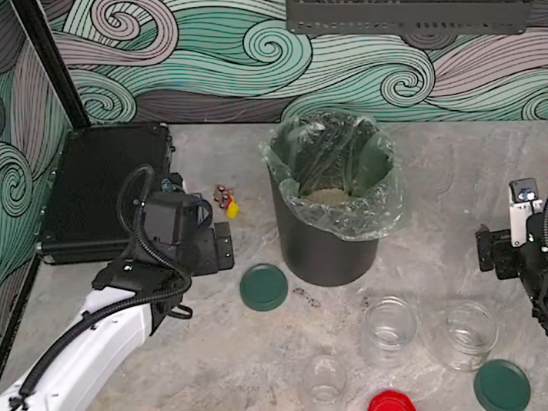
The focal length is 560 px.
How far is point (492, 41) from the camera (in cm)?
112.5
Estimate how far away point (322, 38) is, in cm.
110.3
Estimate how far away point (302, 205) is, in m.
0.791
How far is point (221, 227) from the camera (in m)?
0.809
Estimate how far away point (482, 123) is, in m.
1.255
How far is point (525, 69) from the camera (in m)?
1.177
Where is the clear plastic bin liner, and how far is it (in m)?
(339, 174), 1.009 m
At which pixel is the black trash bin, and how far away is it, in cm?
(319, 255), 95.3 cm
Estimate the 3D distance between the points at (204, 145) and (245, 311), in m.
0.411
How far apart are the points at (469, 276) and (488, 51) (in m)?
0.464
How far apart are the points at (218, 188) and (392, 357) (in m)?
0.466
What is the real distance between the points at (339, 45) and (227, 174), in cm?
34.6
